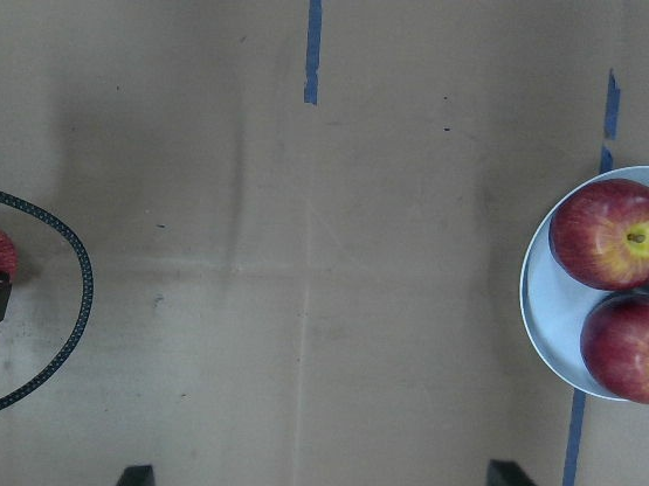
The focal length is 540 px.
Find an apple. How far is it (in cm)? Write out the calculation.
Pixel: (598, 233)
Opposite edges: (598, 181), (598, 287)
Size in pixels = 287 - 181 = 106 px
Physical size ~ 7.4 cm
Depth = focal length * physical size / size in pixels = 540 * 7.4 / 106 = 37.7 cm
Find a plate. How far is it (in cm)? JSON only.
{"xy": [557, 303], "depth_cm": 43.0}
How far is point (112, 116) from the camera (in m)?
0.43
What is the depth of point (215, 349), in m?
0.45
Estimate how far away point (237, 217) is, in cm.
43.9
